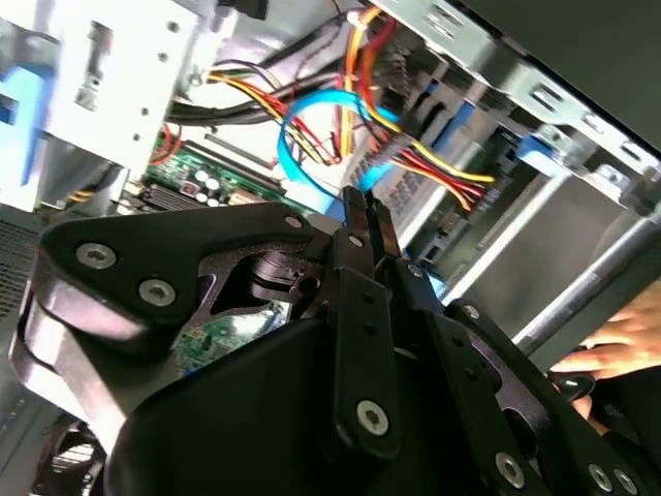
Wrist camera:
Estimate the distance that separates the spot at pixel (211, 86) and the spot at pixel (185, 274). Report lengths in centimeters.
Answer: 24 cm.
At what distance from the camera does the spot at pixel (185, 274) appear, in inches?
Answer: 3 in.
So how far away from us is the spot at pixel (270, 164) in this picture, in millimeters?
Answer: 319 mm.
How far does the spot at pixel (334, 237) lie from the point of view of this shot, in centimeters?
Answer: 12 cm.
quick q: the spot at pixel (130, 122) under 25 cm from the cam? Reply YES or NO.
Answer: YES.
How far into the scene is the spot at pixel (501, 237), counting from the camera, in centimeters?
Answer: 19 cm.
